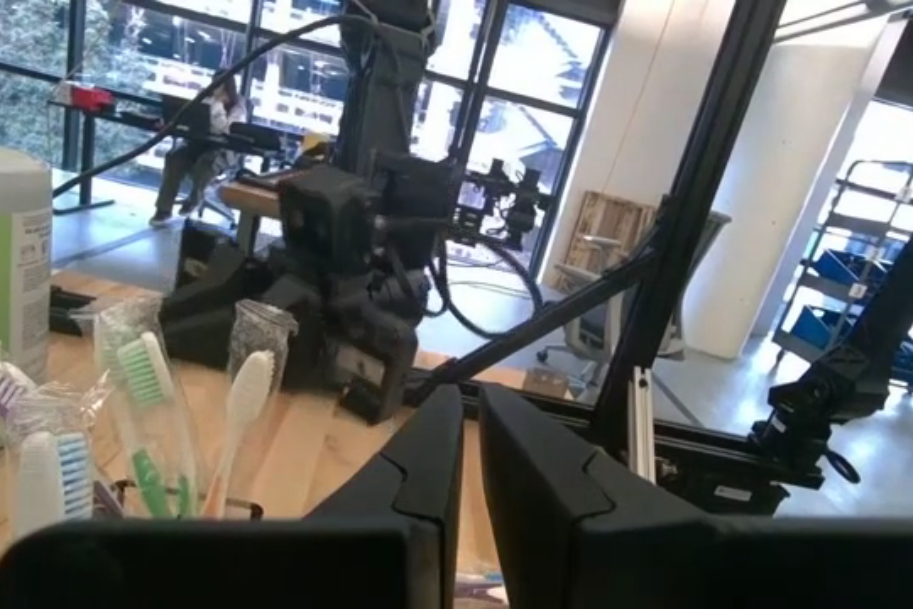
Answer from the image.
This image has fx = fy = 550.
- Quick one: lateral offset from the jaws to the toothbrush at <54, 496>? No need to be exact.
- Left 11cm
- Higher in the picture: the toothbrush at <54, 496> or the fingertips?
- The fingertips
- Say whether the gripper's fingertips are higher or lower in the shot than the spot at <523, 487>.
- Higher
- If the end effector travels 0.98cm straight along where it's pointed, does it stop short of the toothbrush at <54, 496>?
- Yes
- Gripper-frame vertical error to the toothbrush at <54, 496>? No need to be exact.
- Down 4cm
